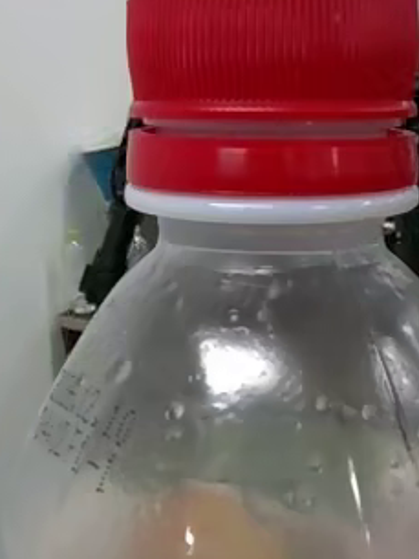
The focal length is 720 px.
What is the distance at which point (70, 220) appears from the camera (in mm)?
1821

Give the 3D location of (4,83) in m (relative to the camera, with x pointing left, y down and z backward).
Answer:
(0.439, -0.417, -1.643)

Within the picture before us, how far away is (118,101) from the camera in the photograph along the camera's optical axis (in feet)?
6.339

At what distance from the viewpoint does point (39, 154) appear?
1731 mm

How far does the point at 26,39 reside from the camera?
5.527 feet

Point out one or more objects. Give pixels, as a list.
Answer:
- red cap (273, 70)

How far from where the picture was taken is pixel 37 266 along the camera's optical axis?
1.741m

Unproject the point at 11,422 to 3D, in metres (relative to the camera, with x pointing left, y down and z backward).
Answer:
(0.464, 0.338, -1.702)

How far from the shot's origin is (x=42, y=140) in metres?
1.734

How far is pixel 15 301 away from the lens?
169.5 cm

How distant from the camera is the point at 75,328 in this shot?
1780 millimetres
